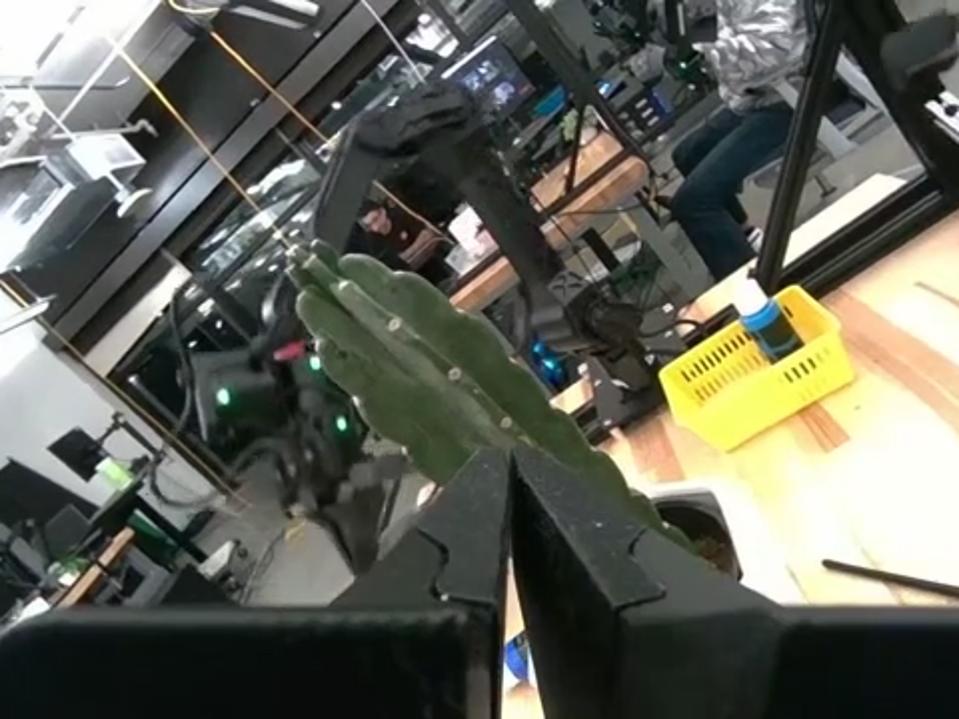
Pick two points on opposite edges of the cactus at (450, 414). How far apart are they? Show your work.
Actual size ≈ 6.6 cm
Endpoints: (410, 455), (512, 353)
Size in pixels = √((512 − 410)² + (455 − 353)²) = 144 px
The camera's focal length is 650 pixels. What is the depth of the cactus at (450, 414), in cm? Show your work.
Distance from the camera = focal length × actual size ÷ size in pixels = 650 × 6.6 ÷ 144 = 29.8 cm
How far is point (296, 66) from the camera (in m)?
4.19
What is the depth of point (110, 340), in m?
4.67
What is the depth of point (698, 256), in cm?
211.7
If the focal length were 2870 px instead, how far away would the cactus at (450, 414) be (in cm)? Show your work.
Distance from the camera = focal length × actual size ÷ size in pixels = 2870 × 6.6 ÷ 144 = 131.5 cm
